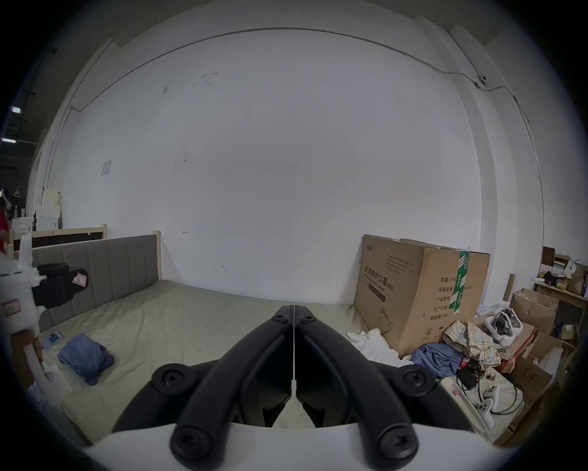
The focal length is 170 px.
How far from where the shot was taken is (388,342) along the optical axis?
60.1cm

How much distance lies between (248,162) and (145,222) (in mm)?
1028

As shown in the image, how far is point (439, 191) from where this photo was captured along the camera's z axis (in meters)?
1.07

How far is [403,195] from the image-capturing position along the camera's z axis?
1084 mm

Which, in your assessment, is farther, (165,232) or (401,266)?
(165,232)

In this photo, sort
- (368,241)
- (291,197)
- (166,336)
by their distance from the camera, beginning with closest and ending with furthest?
(166,336), (368,241), (291,197)

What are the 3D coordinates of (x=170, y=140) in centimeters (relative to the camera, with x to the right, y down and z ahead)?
(-103.2, -80.2, 107.5)

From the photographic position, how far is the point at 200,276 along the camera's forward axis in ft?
3.77

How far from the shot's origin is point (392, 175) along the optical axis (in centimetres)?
107.5

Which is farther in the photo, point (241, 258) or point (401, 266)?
point (241, 258)

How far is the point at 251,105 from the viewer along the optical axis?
41.74 inches

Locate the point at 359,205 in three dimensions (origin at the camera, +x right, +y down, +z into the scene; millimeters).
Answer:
(436, -206, 1101)

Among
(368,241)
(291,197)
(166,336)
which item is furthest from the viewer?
(291,197)

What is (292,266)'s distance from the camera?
1.14 m

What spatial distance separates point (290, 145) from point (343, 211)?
573 millimetres

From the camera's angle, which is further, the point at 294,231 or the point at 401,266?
the point at 294,231

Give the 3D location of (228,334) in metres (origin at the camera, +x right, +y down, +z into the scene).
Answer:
(-0.295, 0.441, 0.671)

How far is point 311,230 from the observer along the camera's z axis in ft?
3.68

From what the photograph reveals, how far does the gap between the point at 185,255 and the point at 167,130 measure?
110.7 cm

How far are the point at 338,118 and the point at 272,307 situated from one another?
137.0cm

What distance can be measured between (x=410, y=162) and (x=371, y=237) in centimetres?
70.6

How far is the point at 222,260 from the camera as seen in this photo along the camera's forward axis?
1.14 metres

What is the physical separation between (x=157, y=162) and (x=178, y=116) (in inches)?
17.68
